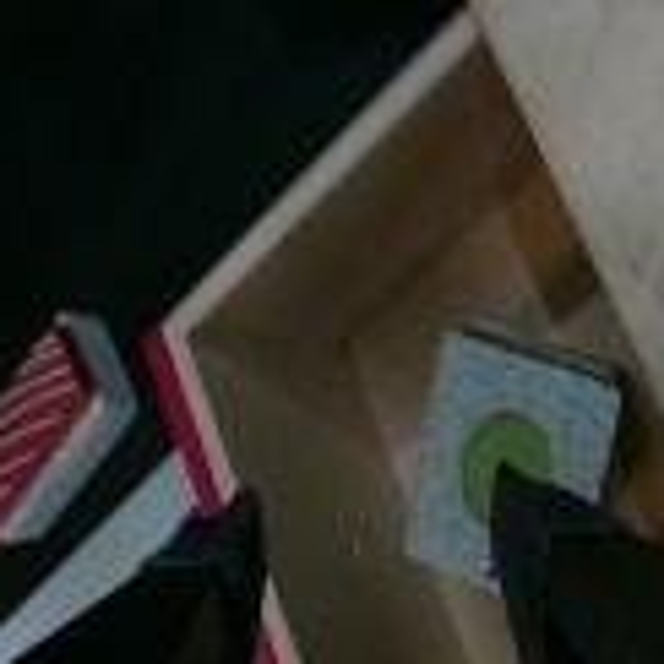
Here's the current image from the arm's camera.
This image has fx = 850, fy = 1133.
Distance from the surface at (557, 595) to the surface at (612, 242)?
6.8 centimetres

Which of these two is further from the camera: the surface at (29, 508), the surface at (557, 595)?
the surface at (29, 508)

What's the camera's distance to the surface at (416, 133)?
21.3 centimetres

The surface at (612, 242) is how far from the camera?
16.3 centimetres

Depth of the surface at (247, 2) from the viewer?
34.1 centimetres

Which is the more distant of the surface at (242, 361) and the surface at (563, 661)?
the surface at (242, 361)

